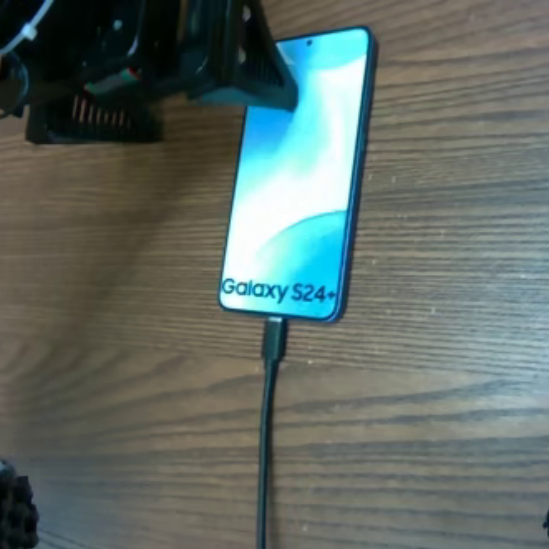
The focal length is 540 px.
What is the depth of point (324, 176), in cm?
28.4
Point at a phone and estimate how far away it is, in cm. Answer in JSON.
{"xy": [292, 229], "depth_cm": 28.8}
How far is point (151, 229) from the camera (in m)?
0.343
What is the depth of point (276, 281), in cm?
28.9
